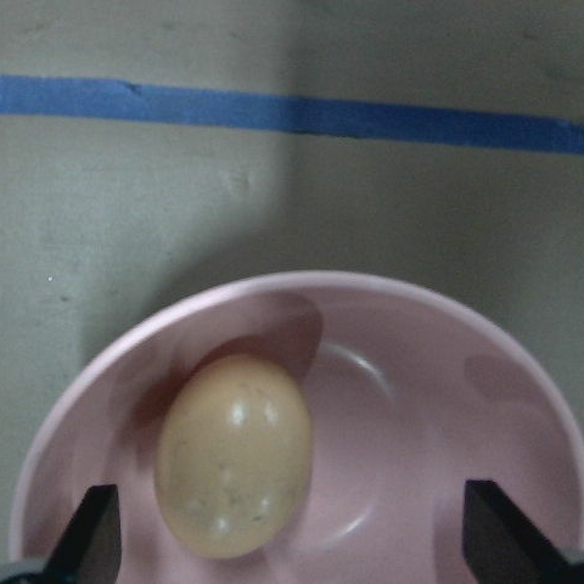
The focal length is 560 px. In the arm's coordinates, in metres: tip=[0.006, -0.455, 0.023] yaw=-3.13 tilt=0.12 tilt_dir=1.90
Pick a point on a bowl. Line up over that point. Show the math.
Bowl: pixel (425, 396)
Spot straight below the gripper: (286, 495)
Gap right in the image ≈ 0.040 m
Gap up in the image ≈ 0.027 m
Image right, in the arm's axes = (cos(yaw), sin(yaw)) = (cos(-3.13), sin(-3.13)) = (-1.000, -0.012)
Image up, in the arm's axes = (-sin(yaw), cos(yaw)) = (0.012, -1.000)
Move = gap right · image right + gap up · image up = 0.040 · (-1.000, -0.012) + 0.027 · (0.012, -1.000) = (-0.040, -0.027) m
New position = tip + move = (0.006, -0.455) + (-0.040, -0.027) = (-0.034, -0.482) m
Length of the move = √((-0.040)² + (-0.027)²) = 0.048 m
Lined up to begin with (within 0.02 m)? 0.048 ≥ 0.02, so no
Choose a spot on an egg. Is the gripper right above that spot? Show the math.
Egg: pixel (235, 441)
Spot straight below the gripper: (286, 495)
Gap right in the image ≈ -0.015 m
Gap up in the image ≈ 0.024 m
Image right, in the arm's axes = (cos(yaw), sin(yaw)) = (cos(-3.13), sin(-3.13)) = (-1.000, -0.012)
Image up, in the arm's axes = (-sin(yaw), cos(yaw)) = (0.012, -1.000)
Move = gap right · image right + gap up · image up = -0.015 · (-1.000, -0.012) + 0.024 · (0.012, -1.000) = (0.015, -0.024) m
New position = tip + move = (0.006, -0.455) + (0.015, -0.024) = (0.021, -0.479) m
Length of the move = √(0.015² + (-0.024)²) = 0.028 m
Lined up (within 0.02 m)? 0.028 ≥ 0.02, so no
